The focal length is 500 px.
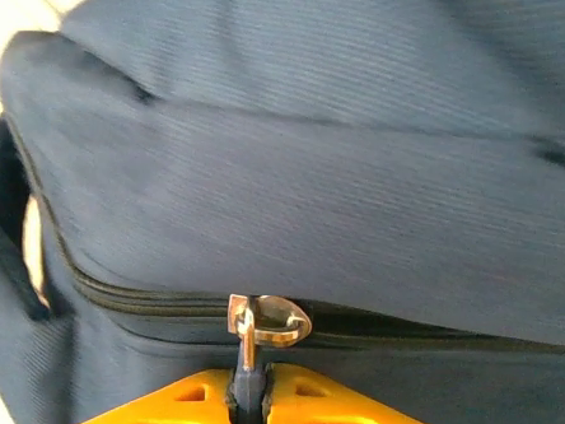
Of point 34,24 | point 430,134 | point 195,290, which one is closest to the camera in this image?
point 430,134

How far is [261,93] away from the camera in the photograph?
0.221 feet

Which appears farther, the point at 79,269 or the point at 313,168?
the point at 79,269

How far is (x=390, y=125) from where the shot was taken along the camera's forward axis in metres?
0.064

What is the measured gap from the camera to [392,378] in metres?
0.095

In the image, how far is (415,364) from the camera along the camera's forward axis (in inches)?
3.63

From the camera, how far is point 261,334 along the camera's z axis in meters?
0.079

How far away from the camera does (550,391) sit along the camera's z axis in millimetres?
99

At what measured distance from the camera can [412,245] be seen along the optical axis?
6.9cm

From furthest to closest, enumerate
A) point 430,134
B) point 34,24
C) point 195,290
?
point 34,24, point 195,290, point 430,134

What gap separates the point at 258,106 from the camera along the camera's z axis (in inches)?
2.65

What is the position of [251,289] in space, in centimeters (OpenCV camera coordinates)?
(-0.5, 1.2, 8.0)

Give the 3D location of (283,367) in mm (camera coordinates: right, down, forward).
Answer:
(0, 28, 90)

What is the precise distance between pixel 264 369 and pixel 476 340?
0.037m

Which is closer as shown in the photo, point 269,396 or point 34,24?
point 269,396

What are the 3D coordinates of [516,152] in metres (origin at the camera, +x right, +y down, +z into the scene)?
(0.028, -0.007, 0.062)

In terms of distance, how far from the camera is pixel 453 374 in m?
0.094

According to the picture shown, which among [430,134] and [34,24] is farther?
[34,24]

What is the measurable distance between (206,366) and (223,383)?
0.010m

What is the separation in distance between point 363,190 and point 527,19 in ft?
0.097

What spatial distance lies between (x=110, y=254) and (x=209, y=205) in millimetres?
22

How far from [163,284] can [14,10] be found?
680 millimetres
